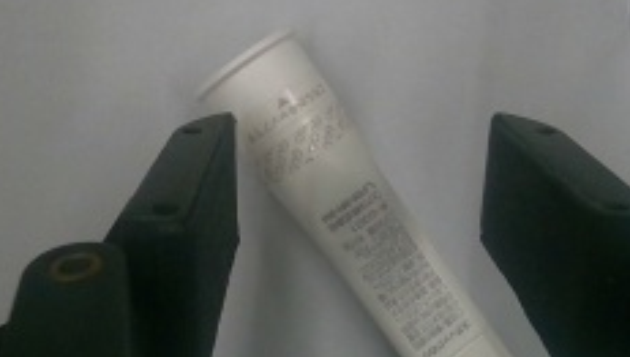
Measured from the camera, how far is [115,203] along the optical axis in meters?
0.140

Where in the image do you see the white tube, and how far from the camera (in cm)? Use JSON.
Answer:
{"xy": [353, 238], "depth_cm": 12.4}

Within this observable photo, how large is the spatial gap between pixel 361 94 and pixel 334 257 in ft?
0.140

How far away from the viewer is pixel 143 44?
13.8 centimetres

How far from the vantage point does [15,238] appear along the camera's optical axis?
137 millimetres

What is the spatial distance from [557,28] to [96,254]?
13.0 centimetres

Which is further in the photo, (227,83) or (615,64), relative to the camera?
(615,64)

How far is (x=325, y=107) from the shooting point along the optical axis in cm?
12.2

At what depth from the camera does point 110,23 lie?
0.450ft

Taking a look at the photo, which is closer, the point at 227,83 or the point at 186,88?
the point at 227,83

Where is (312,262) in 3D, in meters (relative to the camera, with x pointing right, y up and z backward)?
(-0.001, -0.020, -0.146)

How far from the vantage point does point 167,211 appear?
72mm

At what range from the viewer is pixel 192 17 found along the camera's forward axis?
0.139 metres

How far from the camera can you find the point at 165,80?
13.9 centimetres

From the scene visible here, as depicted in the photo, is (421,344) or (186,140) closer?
(186,140)

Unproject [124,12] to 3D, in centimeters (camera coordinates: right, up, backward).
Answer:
(-4.6, 4.0, -13.7)

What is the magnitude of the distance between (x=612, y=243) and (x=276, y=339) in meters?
0.093
